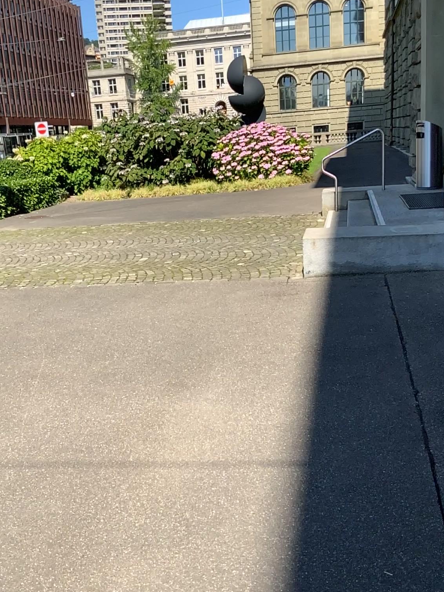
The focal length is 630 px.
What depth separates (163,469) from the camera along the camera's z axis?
9.84ft

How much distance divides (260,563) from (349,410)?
1.30 m

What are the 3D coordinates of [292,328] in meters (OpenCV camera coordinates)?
(0.55, 0.25, 4.83)

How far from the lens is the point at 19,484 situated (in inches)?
115

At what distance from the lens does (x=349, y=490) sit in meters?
2.69

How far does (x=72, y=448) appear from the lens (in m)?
3.22

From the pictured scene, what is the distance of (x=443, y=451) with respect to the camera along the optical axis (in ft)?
9.66

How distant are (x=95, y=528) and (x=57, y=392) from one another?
150 cm

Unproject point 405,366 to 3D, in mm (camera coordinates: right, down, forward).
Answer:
(1144, 440, 3950)

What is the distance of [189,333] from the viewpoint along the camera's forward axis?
16.2 ft

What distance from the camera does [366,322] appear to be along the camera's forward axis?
189 inches

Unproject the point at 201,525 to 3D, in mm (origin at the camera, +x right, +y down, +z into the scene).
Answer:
(-81, 922, 2544)

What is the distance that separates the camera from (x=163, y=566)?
7.61ft

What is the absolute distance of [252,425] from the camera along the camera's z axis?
3365 millimetres
